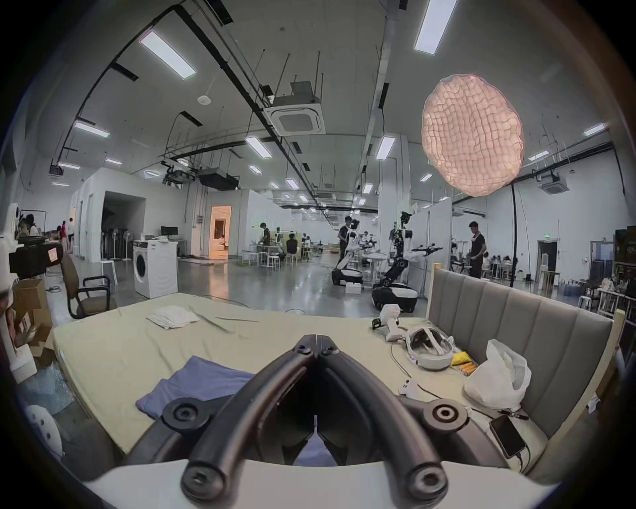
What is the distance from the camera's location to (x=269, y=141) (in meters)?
4.426

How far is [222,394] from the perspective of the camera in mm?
413

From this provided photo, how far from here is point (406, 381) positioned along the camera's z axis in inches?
19.35

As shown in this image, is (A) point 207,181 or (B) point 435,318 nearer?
(B) point 435,318

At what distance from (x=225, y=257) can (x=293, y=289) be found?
15.850 ft

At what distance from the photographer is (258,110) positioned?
298.4cm

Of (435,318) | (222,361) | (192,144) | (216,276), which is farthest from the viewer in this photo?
(192,144)

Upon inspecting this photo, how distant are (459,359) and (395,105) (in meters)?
6.274

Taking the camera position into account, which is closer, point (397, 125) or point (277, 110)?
point (277, 110)

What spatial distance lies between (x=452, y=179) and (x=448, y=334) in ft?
3.541

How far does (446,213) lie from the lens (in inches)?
96.43

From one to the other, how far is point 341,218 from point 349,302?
547.2cm

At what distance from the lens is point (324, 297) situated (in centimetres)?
329.7

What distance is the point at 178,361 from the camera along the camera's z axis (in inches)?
19.76

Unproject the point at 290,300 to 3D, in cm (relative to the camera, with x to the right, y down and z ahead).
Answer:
(-44.8, 74.5, 299.7)

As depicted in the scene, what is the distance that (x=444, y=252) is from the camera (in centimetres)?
249.1

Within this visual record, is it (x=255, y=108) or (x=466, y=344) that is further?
(x=255, y=108)

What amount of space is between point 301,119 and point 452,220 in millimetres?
3130

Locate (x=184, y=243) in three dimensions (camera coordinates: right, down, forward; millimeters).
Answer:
(-5751, -505, 6794)

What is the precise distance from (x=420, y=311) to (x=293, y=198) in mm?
6853

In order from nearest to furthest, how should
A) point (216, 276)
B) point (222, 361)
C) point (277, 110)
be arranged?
1. point (222, 361)
2. point (277, 110)
3. point (216, 276)

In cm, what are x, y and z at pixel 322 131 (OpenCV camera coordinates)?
(8.2, -252.0, 330.6)

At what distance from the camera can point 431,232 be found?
10.074 ft
